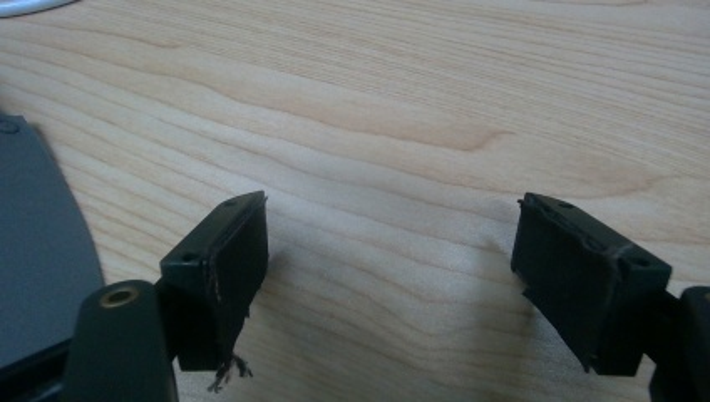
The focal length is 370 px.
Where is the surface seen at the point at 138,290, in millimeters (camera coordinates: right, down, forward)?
(-37, 15, 62)

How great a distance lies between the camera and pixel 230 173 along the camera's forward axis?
122 mm

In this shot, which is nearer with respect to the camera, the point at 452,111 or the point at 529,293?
the point at 529,293

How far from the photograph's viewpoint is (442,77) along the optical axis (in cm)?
14.2

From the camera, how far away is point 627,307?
0.062 metres

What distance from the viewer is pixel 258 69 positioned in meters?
0.145

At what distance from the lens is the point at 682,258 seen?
10.7cm

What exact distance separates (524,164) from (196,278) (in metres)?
0.107

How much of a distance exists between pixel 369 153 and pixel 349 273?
0.141 feet

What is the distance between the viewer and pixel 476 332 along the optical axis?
98 millimetres

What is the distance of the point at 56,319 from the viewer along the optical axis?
0.097 meters

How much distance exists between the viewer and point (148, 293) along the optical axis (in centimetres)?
6.1

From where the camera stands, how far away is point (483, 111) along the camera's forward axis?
13.4cm

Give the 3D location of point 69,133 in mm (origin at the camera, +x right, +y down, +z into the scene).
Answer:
(-103, -24, 130)

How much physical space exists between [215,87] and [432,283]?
0.108m

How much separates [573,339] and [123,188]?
13.3 cm

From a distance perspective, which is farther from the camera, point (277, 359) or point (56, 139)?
point (56, 139)

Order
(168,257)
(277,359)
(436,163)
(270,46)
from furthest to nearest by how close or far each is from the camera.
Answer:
(270,46), (436,163), (277,359), (168,257)

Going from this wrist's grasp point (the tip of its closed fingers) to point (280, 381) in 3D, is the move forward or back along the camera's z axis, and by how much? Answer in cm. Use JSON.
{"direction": "back", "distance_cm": 2.0}

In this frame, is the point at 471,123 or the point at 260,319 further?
the point at 471,123

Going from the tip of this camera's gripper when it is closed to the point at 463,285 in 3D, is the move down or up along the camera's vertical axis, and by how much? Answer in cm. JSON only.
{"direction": "down", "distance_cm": 1.8}

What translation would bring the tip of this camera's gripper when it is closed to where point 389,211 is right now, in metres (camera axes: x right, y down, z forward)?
(0.002, -0.003, 0.003)

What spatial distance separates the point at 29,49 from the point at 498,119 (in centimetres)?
19.1

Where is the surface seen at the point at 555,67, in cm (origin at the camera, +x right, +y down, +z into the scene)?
(8.0, -5.3, 14.4)

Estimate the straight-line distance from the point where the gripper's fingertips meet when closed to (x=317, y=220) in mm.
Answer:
20

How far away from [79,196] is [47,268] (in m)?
0.025

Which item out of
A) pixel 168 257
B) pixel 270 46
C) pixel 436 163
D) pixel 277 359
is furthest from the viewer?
pixel 270 46
